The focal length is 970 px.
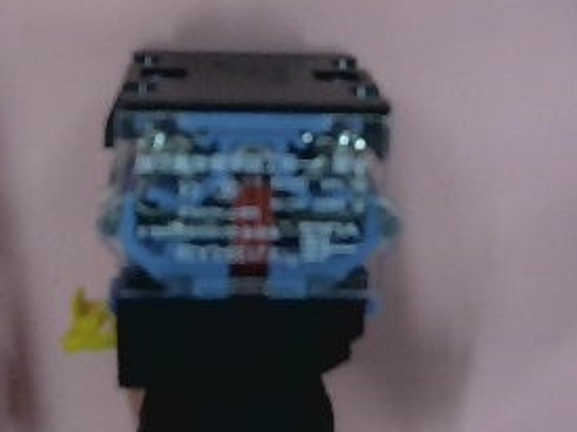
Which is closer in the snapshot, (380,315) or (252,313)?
(252,313)

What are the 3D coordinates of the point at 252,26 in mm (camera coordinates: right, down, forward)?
(-5, -27, 135)

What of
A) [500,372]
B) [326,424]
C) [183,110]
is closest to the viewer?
[183,110]

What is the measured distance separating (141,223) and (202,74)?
22 mm

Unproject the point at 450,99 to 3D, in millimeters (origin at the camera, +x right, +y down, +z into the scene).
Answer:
(24, -17, 143)

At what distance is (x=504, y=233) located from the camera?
0.153 metres

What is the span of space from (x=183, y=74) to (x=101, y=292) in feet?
0.134

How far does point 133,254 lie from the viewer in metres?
0.120

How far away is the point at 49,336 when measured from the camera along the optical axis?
0.154 metres

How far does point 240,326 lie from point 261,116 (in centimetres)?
2.7

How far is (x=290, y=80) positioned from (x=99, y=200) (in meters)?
0.037

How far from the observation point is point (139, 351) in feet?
0.406

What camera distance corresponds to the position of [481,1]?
13.7 cm

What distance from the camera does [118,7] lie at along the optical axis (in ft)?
0.434

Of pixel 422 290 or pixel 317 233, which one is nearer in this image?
pixel 317 233

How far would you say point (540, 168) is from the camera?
0.149 m

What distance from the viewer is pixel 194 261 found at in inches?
4.73

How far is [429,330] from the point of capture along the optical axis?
0.524 feet

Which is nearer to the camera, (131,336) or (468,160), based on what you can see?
(131,336)

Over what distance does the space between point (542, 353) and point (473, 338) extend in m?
0.012

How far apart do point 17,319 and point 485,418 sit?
79 millimetres

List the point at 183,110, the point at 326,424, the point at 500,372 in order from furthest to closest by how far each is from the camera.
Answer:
1. the point at 500,372
2. the point at 326,424
3. the point at 183,110

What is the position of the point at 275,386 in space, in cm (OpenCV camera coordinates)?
(-0.2, 2.2, 12.8)
